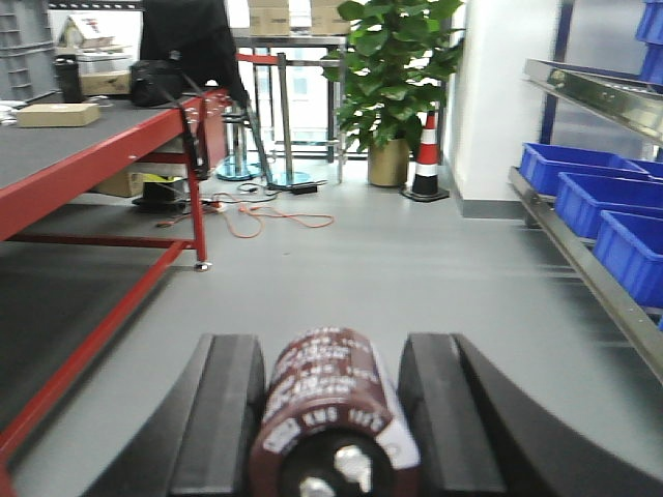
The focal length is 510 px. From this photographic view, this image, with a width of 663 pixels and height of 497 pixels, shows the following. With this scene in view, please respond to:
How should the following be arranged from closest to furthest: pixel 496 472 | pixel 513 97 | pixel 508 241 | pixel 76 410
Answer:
pixel 496 472
pixel 76 410
pixel 508 241
pixel 513 97

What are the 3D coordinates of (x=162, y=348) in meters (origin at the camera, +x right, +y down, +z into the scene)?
(-0.622, 0.435, 1.897)

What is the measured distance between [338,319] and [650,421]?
3.536ft

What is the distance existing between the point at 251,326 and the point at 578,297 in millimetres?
1447

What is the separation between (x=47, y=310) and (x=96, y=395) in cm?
66.8

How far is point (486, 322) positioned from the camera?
201.1 centimetres

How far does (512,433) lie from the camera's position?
7.6 centimetres

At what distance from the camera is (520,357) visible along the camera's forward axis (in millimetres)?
1849

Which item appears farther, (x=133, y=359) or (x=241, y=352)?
(x=133, y=359)

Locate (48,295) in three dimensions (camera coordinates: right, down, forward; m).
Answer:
(-1.249, 0.287, 2.279)

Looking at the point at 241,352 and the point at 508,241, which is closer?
the point at 241,352

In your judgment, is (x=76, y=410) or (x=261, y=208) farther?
(x=261, y=208)

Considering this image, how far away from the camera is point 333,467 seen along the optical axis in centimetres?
8.2

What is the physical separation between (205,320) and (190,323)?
6.0 cm

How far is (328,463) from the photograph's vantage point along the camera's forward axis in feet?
0.270

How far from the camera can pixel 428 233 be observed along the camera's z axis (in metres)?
2.627

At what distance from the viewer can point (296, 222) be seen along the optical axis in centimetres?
269.1

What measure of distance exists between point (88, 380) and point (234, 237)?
41.12 inches

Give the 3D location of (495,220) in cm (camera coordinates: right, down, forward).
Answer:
(92.1, -6.2, 285.5)

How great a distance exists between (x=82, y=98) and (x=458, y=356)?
220.8 centimetres

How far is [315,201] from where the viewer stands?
3031mm

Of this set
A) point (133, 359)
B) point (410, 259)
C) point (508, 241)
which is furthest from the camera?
point (508, 241)

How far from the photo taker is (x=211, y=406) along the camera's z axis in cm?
8.5
